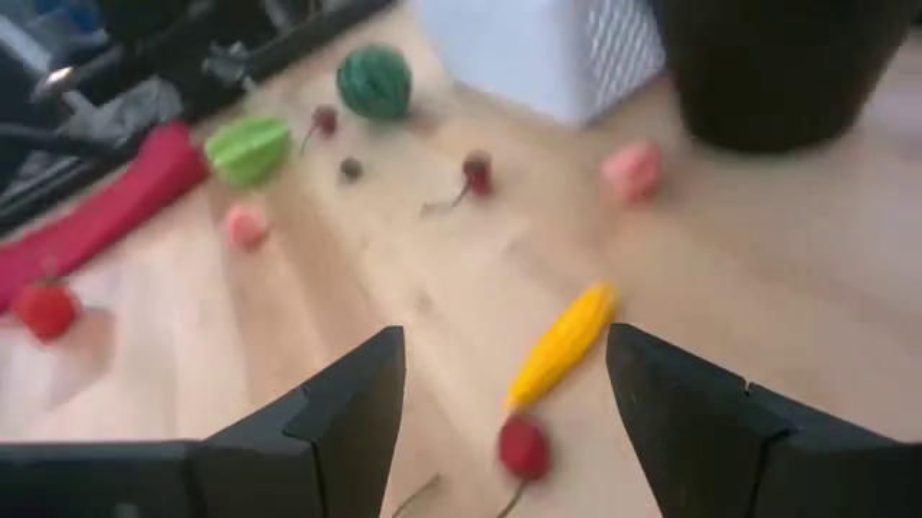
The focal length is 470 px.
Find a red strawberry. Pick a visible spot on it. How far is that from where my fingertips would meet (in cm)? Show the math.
Where the fingertips would meet: at (509, 342), depth ≈ 10.9 cm
Red strawberry: at (46, 307), depth ≈ 34.7 cm
Forward = object depth − fingertip depth = 34.7 − 10.9 = 23.8 cm
Right of the fingertips ≈ -32.2 cm
Down from the fingertips ≈ 1.5 cm
Distance = √(forward² + right² + down²) = √(23.8² + (-32.2)² + 1.5²) = 40.1 cm
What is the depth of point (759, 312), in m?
0.179
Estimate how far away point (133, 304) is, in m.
0.350
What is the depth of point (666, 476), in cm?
8.1
